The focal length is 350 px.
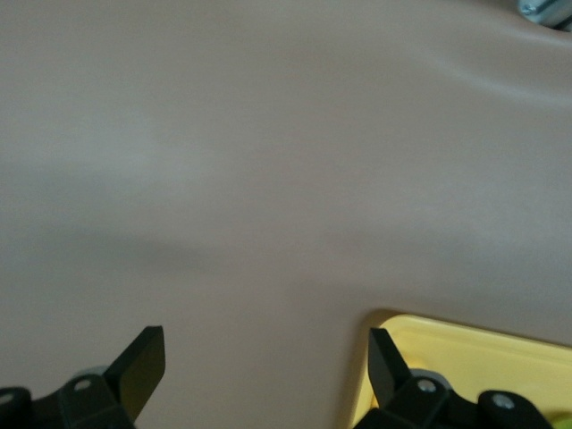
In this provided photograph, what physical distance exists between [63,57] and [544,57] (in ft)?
1.743

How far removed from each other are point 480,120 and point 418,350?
0.266m

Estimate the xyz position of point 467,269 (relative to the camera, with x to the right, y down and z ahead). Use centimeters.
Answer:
(20.0, 5.7, 38.5)

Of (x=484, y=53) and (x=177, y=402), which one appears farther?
(x=177, y=402)

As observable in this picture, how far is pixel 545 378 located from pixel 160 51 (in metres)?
0.568

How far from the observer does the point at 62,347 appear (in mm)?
403

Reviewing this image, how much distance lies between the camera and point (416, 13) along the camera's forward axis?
37.6cm

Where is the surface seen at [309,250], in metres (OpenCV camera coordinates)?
(0.023, 0.036, 0.389)

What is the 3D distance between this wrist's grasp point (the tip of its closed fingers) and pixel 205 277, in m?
0.245

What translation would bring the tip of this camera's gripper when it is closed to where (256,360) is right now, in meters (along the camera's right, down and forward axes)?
(-0.026, 0.102, 0.233)

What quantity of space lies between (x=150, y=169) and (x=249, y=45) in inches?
6.98

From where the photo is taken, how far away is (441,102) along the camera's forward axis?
37.9cm

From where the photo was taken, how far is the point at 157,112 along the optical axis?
385 millimetres

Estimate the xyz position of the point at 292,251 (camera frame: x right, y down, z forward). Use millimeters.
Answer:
(4, 37, 390)

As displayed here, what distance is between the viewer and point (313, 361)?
0.396 m

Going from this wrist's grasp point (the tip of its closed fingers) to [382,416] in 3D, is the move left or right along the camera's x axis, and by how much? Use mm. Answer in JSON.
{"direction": "right", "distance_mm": 34}

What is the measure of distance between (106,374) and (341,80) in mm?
355

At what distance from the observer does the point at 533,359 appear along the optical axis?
38.8cm

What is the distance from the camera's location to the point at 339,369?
15.56 inches

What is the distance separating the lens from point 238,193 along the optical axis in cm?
38.8

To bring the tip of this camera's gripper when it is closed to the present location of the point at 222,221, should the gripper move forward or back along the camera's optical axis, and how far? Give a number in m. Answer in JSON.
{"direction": "forward", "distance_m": 0.226}

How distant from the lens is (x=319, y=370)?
0.396m

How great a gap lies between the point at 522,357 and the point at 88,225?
1.695ft
